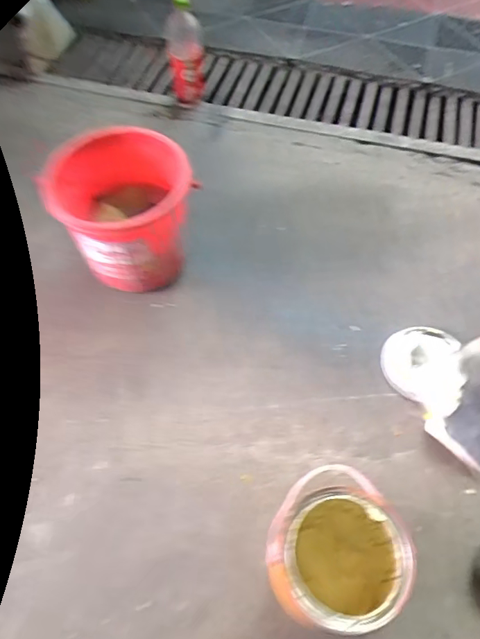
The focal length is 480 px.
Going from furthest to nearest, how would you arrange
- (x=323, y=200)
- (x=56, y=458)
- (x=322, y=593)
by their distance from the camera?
(x=323, y=200), (x=56, y=458), (x=322, y=593)

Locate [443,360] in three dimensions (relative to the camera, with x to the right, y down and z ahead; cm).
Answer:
(36.8, 7.5, 87.3)

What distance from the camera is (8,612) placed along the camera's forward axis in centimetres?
67.5

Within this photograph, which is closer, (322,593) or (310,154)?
(322,593)

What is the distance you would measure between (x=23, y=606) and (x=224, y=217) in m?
0.774

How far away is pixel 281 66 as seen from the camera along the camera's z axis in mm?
1411

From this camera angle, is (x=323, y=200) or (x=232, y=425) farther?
(x=323, y=200)

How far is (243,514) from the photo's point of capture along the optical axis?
2.476ft

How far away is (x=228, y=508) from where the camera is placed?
75.9cm

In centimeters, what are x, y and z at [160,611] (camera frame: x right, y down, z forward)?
(-11.3, 41.6, 68.6)

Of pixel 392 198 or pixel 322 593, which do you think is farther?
pixel 392 198

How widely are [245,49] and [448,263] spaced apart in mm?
890

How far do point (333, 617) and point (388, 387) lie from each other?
41.5 cm

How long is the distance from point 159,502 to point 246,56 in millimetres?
1254

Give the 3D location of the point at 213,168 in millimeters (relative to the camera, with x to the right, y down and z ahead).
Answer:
(-60, -348, 1114)

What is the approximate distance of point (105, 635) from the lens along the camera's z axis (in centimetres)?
66.7

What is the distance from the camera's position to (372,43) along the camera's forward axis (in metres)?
1.458

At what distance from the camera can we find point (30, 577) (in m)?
0.708

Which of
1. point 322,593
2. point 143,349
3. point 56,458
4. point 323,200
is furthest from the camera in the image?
point 323,200

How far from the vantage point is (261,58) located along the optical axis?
55.65 inches

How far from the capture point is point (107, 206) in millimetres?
921

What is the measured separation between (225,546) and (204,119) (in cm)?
104.8

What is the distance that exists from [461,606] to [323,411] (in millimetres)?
339
